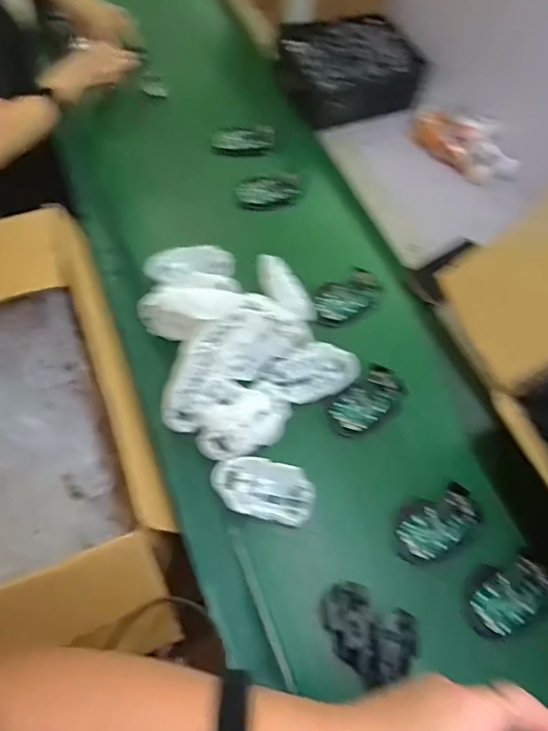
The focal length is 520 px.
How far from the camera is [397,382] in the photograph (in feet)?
2.291

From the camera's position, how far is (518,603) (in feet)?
1.925

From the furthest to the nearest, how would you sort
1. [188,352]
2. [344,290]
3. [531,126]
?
[531,126]
[344,290]
[188,352]

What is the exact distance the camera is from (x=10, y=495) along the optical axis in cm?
75.2

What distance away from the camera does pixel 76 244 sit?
0.719 meters

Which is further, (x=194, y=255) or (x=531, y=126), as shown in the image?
(x=531, y=126)

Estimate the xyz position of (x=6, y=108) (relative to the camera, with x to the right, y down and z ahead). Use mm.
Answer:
(-406, -390, 793)

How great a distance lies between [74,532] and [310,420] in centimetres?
37.2

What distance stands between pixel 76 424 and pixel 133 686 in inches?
21.99

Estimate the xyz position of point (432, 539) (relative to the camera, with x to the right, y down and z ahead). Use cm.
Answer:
(18.6, 20.4, 61.1)

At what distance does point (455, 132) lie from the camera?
0.906 metres

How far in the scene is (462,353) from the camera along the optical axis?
0.722 metres

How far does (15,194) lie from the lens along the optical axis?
1168mm

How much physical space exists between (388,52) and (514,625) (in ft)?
3.051

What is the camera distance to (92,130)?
0.912 metres

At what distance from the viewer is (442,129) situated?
918 mm

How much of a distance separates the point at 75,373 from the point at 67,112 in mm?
445

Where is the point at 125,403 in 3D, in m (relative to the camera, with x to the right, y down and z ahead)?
(-0.184, 0.047, 0.648)

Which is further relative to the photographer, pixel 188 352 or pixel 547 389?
pixel 188 352

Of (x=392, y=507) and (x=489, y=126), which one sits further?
(x=489, y=126)

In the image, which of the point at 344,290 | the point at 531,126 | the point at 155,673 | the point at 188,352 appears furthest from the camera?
the point at 531,126

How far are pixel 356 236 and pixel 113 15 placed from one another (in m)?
0.645

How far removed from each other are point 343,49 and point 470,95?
0.794ft
